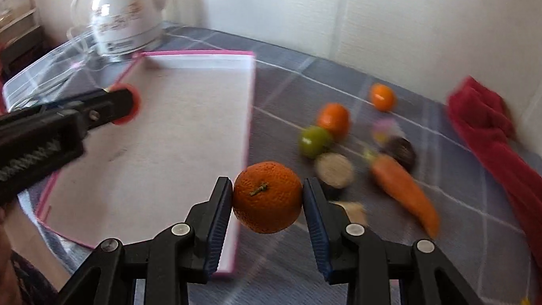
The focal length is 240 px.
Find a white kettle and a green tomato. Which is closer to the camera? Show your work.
White kettle: pixel (128, 4), depth ≈ 34.3 cm
Green tomato: pixel (314, 139), depth ≈ 22.7 cm
Compare the depths: 22.7 < 34.3
Closer to the camera: green tomato
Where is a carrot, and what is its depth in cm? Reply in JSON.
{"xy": [393, 178], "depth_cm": 19.7}
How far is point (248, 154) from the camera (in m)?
0.244
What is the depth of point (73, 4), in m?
0.334
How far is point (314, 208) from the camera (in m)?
0.095
